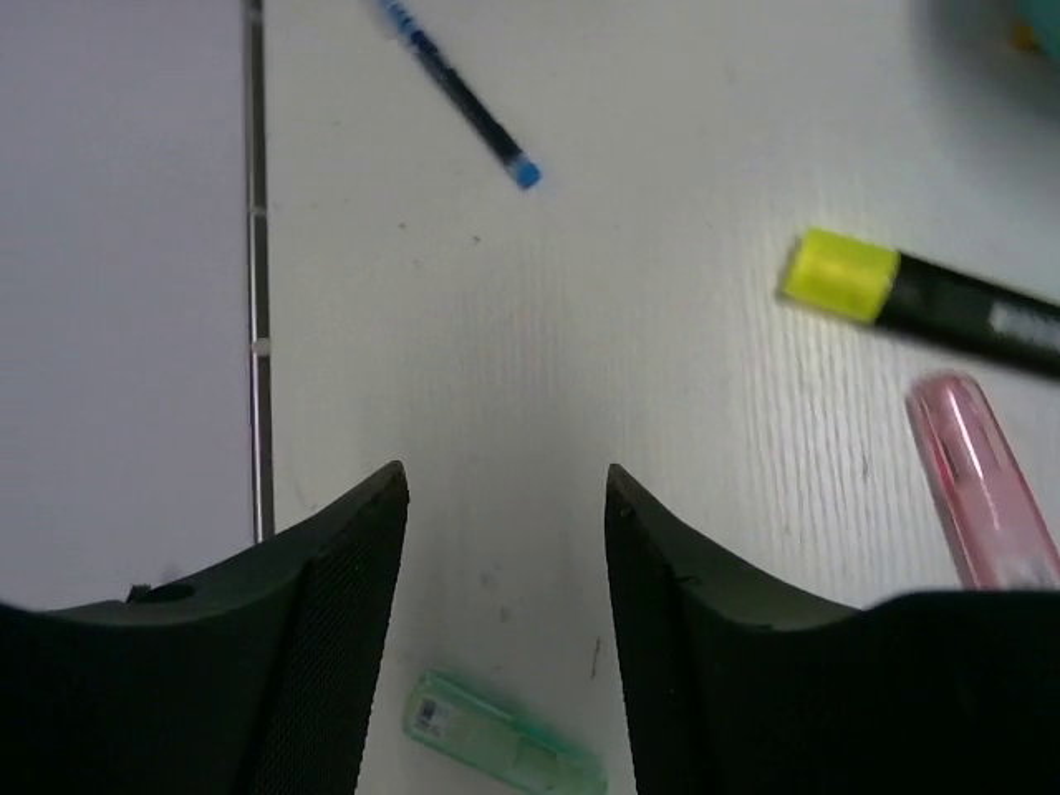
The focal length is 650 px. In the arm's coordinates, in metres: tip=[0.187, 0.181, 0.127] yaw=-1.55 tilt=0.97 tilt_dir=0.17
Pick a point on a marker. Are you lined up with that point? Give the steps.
Marker: at (867, 282)
Going straight down, the gripper lands at: (576, 468)
Gap right in the picture ≈ 0.105 m
Gap up in the picture ≈ 0.067 m
Picture right, in the arm's axes = (cos(yaw), sin(yaw)) = (cos(-1.55), sin(-1.55)) = (0.021, -1.000)
Picture up, in the arm's axes = (-sin(yaw), cos(yaw)) = (1.000, 0.021)
Move = gap right × picture right + gap up × picture up = 0.105 × (0.021, -1.000) + 0.067 × (1.000, 0.021) = (0.069, -0.104) m
New position = tip + move = (0.187, 0.181) + (0.069, -0.104) = (0.256, 0.077) m
Distance to move = √(0.069² + (-0.104)²) = 0.125 m
Lined up (within 0.02 m)? 0.125 ≥ 0.02, so no
